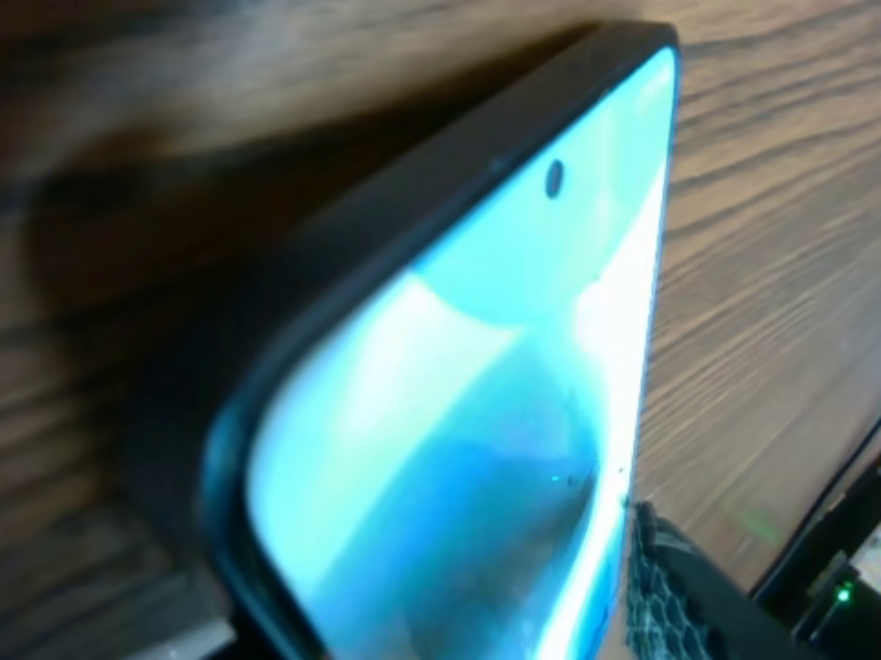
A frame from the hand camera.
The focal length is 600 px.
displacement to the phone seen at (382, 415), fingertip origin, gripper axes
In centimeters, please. left: 1.2 cm, up: 4.1 cm, back: 2.6 cm
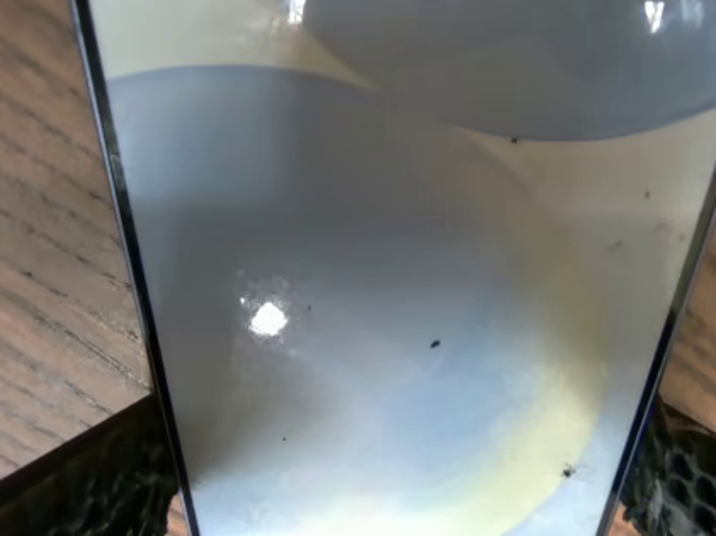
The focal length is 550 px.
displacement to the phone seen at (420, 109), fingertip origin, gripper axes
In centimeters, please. right: 0.2 cm, up: 5.6 cm, back: 0.4 cm
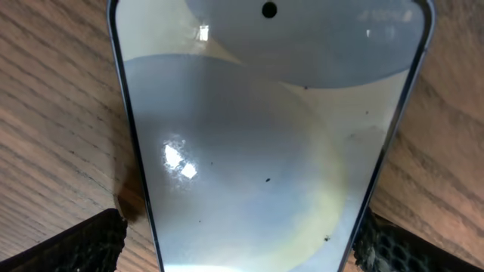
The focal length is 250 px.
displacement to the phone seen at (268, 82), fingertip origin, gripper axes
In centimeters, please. right: 0.8 cm, up: 5.6 cm, back: 0.6 cm
